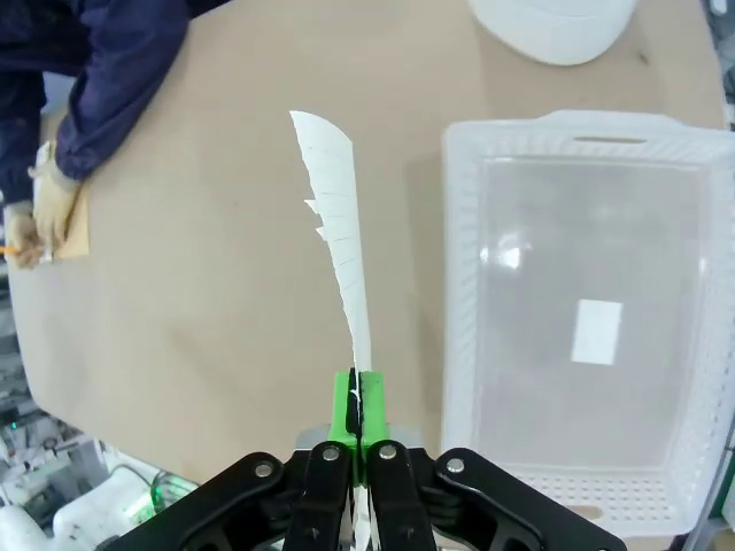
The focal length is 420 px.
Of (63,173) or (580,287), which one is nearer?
(580,287)

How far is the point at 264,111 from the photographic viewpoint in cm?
37.5

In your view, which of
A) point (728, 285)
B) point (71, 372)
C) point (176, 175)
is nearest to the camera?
point (728, 285)

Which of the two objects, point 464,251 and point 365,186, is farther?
point 365,186

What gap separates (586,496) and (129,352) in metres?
0.572

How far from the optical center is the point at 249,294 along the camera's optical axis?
41.3 centimetres

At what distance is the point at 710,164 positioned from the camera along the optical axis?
0.753 feet

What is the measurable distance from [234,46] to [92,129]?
0.216 meters

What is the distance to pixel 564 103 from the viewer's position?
0.903ft

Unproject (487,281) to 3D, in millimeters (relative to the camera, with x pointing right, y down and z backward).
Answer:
(94, -3, -319)

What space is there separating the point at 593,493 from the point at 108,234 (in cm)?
63.5

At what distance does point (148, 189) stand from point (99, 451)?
2.650m

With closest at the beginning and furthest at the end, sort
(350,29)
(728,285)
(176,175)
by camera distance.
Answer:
1. (728,285)
2. (350,29)
3. (176,175)

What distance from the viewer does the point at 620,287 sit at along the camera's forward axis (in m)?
0.280

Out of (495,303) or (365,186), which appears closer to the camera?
(495,303)

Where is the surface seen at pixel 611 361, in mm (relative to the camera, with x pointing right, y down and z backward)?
(194, 60, -289)

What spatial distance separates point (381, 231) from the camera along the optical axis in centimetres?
35.0

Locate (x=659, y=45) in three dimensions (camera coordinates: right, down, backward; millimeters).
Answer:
(233, -192, -233)

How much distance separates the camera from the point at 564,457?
31.3 centimetres

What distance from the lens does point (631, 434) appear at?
0.947ft

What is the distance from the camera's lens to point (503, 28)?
0.273 metres

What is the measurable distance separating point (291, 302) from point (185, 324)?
15.8 centimetres

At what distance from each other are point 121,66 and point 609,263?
0.521 m
